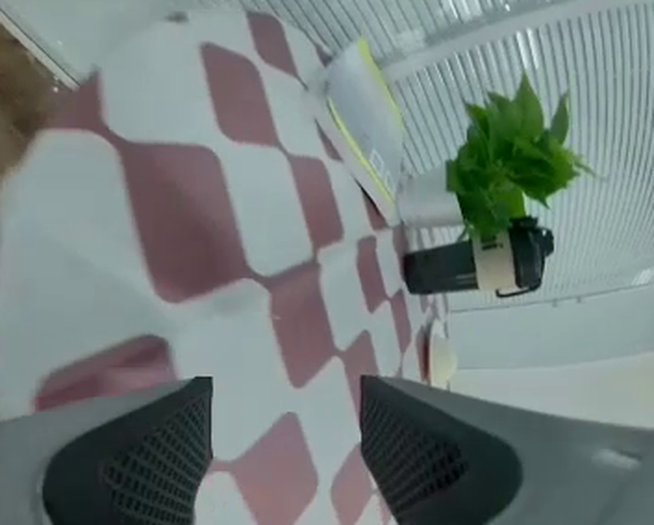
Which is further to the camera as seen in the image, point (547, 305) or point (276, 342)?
point (547, 305)

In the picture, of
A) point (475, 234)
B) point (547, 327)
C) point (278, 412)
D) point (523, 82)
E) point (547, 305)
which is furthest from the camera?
point (547, 327)

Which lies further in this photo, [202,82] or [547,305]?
[547,305]

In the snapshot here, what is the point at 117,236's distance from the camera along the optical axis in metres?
0.108

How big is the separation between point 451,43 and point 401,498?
23.30 inches

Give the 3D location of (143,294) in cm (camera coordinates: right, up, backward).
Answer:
(-8.6, -1.6, -11.5)

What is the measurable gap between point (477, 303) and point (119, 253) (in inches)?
51.31

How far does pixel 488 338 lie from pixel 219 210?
1701 mm

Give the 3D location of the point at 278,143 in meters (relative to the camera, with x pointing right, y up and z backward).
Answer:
(-0.039, 0.099, -0.217)

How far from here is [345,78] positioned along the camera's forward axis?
12.22 inches

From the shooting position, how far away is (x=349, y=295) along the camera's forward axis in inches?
10.78

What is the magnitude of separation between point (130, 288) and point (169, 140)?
86mm

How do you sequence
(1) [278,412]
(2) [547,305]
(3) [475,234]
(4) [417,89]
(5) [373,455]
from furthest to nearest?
(2) [547,305] > (4) [417,89] > (3) [475,234] > (1) [278,412] > (5) [373,455]

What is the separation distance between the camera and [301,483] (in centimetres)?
18.1

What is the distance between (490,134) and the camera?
0.964ft

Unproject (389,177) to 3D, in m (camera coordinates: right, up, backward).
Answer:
(0.088, 0.116, -0.371)

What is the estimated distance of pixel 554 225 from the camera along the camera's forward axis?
2.335ft

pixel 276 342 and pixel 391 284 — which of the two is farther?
pixel 391 284

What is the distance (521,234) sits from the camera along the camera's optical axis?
0.337 m

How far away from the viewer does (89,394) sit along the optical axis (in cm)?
8.7

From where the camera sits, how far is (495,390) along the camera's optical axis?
1.969 m

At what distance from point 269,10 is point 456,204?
49.4 centimetres

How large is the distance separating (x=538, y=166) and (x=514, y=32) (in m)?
0.295
